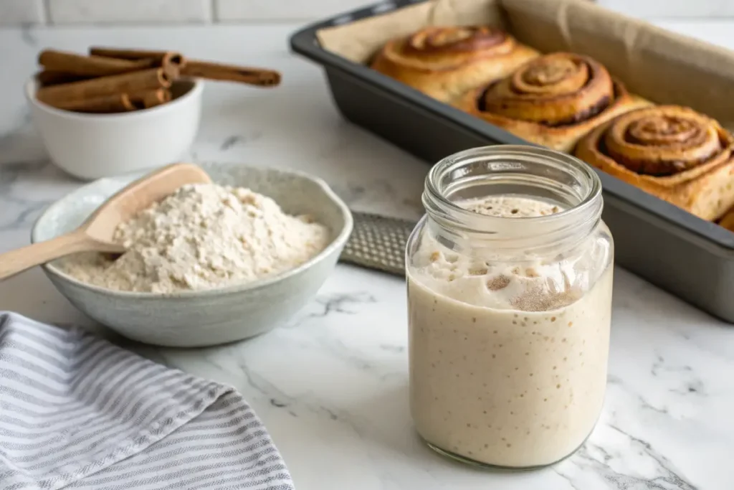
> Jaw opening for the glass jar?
8.1 cm
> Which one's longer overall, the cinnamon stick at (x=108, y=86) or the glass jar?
the glass jar
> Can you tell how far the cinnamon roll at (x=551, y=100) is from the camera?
75.6 cm
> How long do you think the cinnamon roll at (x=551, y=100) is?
10.9 cm
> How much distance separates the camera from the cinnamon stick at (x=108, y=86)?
75.7 cm
